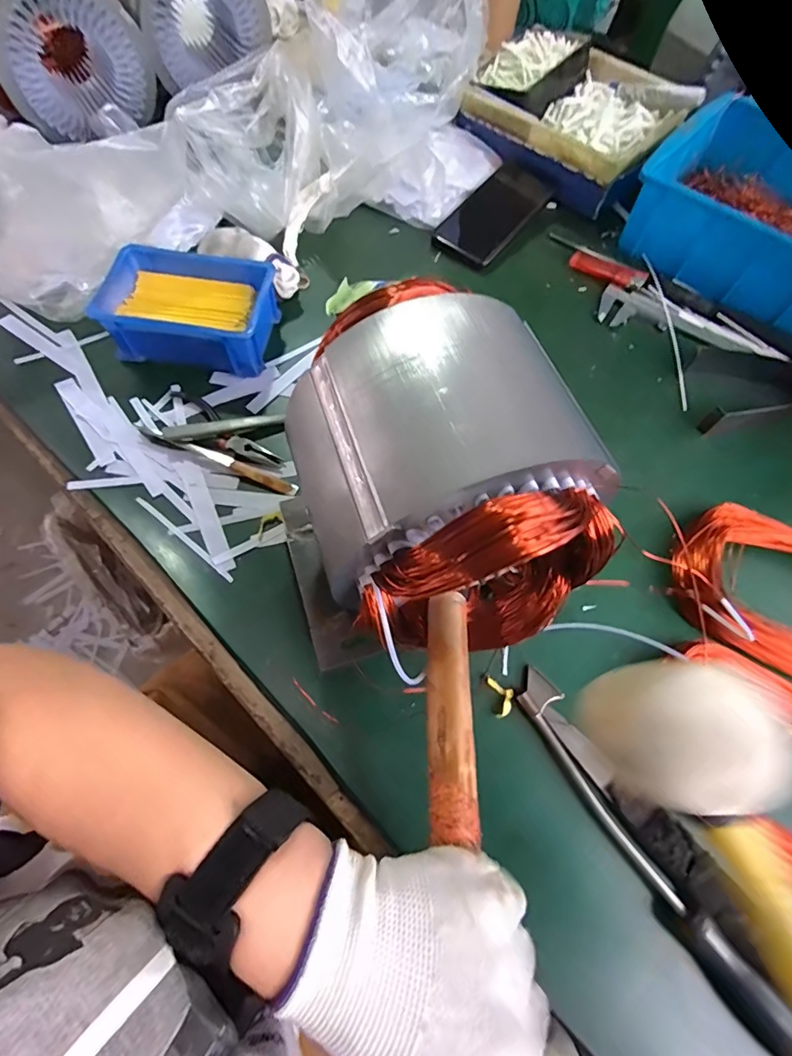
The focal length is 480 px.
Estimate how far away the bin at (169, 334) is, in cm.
44.6
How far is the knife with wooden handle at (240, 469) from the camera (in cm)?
40.5
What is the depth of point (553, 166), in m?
0.54
